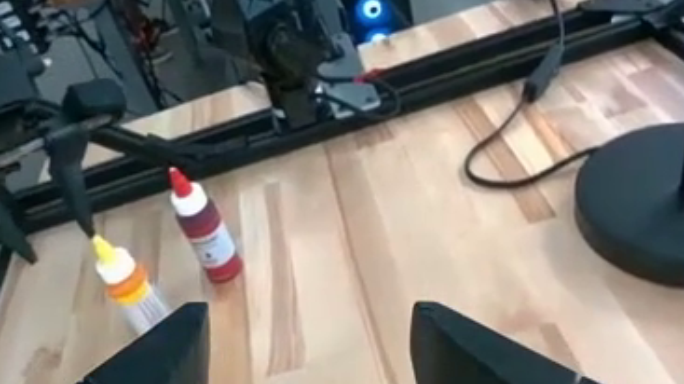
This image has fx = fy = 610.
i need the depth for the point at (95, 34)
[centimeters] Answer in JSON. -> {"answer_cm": 169.9}
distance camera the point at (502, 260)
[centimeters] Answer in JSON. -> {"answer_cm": 48.9}
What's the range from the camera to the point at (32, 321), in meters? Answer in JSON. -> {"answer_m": 0.559}
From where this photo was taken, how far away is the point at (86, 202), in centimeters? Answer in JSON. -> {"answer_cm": 43.4}
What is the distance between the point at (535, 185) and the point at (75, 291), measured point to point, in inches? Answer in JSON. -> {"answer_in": 17.6}
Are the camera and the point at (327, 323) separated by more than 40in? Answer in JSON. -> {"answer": false}
